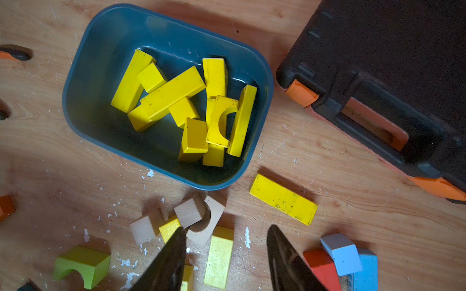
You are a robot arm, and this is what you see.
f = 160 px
Could you tell me the width of the blue bin?
=> 166 mm
How far is the blue bin from me, looking through this camera?
=> 233 mm
In the real world, how long is the short yellow block located at (272, 193)?
=> 90 mm
From the image, estimate how long the blue bin really is.
=> 246 mm
